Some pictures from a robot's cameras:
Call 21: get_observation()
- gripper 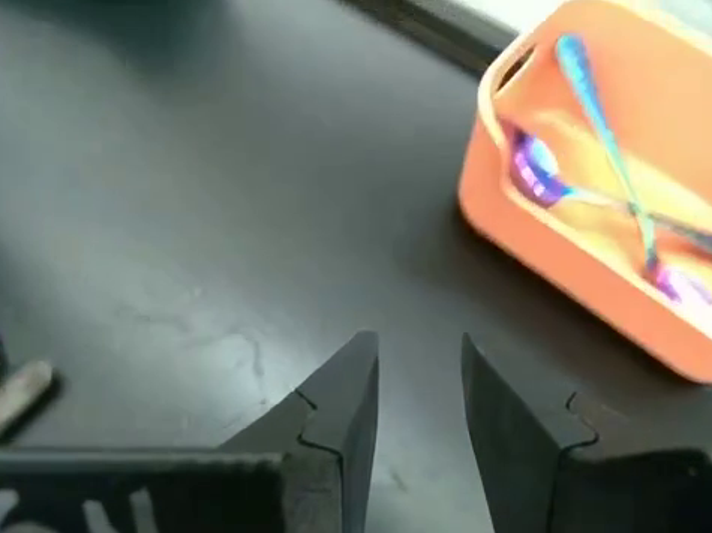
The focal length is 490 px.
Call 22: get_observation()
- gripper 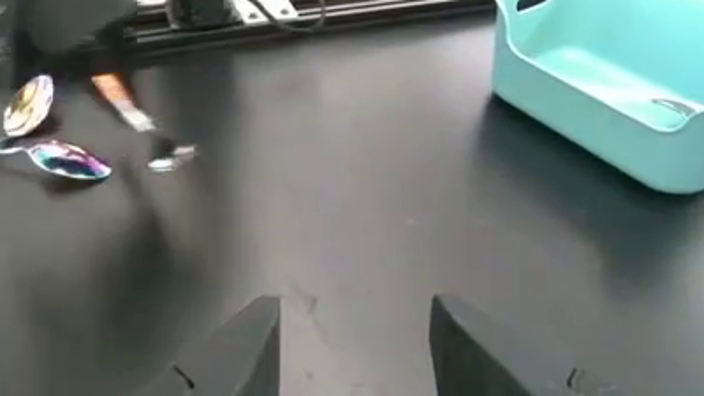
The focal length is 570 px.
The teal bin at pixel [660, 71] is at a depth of 49.6 centimetres.
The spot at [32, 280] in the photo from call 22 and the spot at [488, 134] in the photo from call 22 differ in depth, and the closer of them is the spot at [32, 280] in the photo from call 22.
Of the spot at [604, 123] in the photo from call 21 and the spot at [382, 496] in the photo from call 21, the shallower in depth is the spot at [382, 496] in the photo from call 21.
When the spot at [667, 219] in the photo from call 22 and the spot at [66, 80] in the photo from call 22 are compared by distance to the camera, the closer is the spot at [667, 219] in the photo from call 22.
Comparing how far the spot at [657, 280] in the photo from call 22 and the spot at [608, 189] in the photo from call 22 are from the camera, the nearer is the spot at [657, 280] in the photo from call 22.
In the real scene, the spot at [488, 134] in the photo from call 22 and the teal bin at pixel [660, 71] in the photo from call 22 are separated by 16.4 centimetres, point to point.
